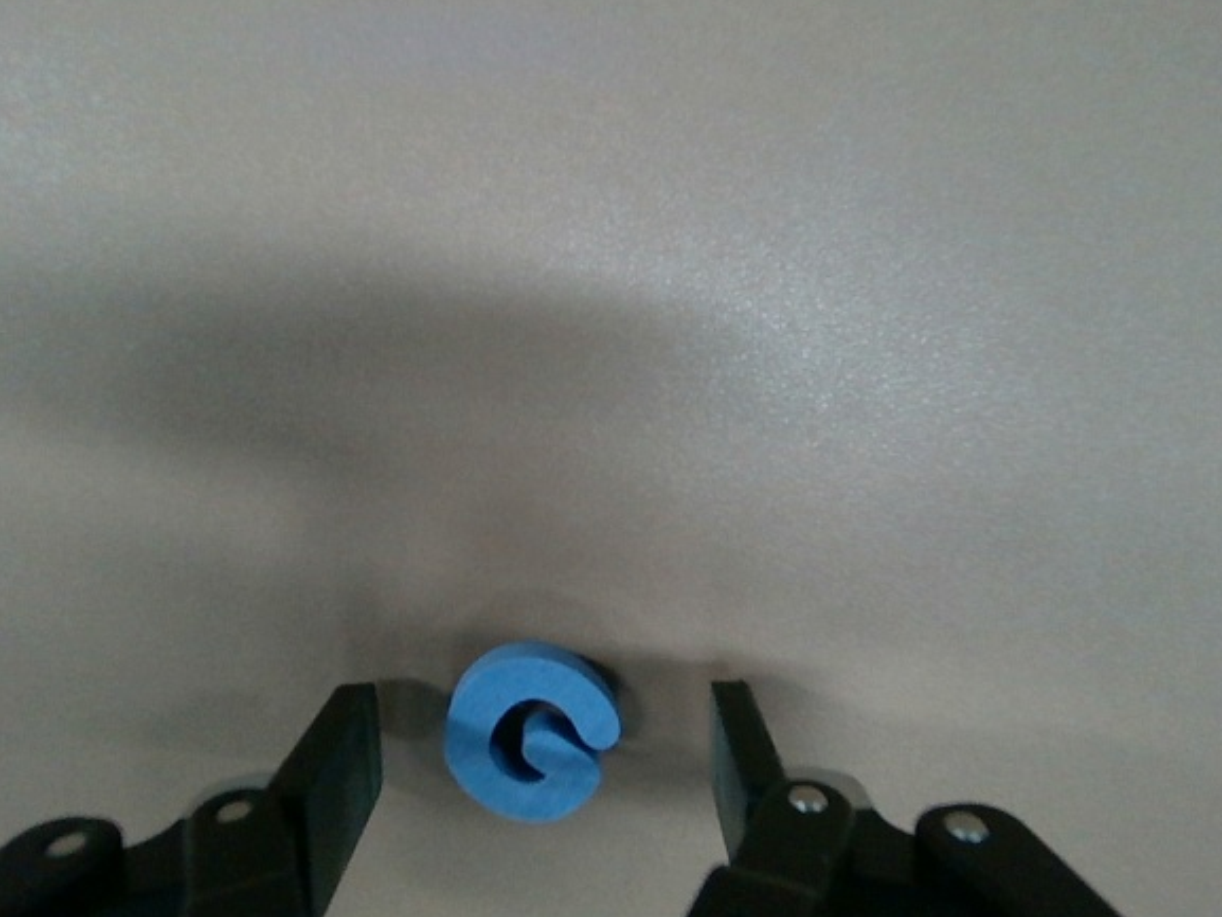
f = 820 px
The estimated width of the blue curled letter at x=534, y=718 is twenty-nine millimetres.
Relative to the camera, the blue curled letter at x=534, y=718 sits at a depth of one hundred fifty-four millimetres.
